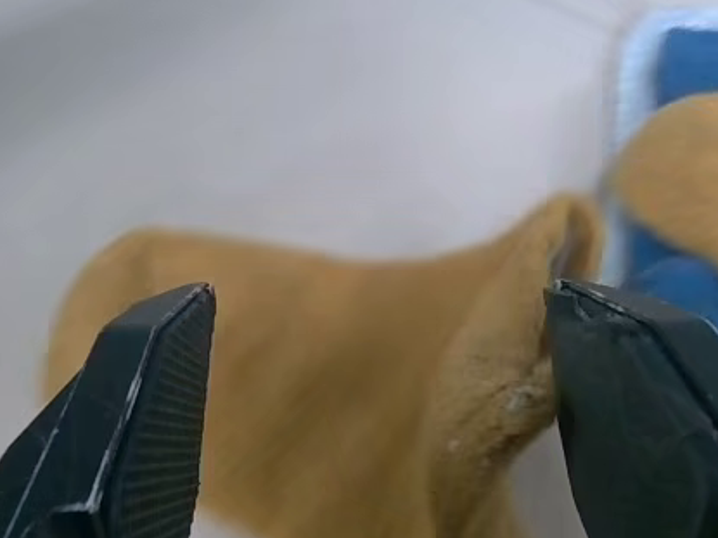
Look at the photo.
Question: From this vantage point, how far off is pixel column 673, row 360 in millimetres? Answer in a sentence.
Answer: Along the camera's viewing axis, pixel column 673, row 360 is 71 millimeters out.

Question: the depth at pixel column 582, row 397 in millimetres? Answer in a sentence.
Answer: The distance from the camera to pixel column 582, row 397 comes out to 87 millimeters.

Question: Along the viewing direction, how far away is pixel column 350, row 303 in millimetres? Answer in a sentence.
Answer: The camera is separated from pixel column 350, row 303 by 156 millimeters.

